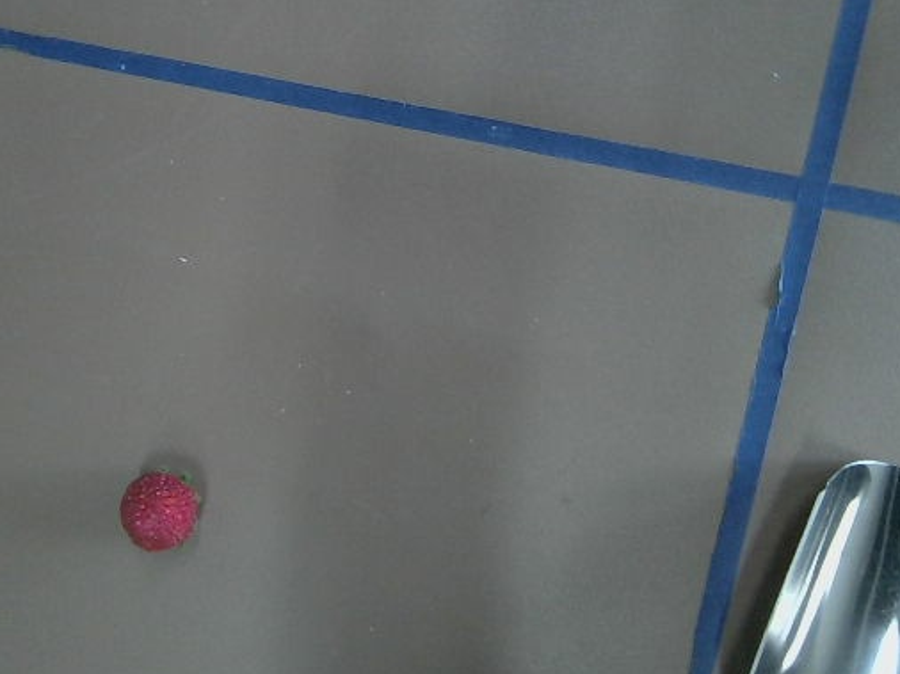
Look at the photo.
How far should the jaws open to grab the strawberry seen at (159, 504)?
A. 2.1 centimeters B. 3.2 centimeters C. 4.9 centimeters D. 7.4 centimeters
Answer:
B
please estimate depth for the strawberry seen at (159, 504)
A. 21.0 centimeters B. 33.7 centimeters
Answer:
B
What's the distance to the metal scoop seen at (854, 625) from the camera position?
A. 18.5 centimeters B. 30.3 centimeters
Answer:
B
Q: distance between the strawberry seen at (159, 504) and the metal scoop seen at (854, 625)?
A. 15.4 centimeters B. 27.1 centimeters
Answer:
B
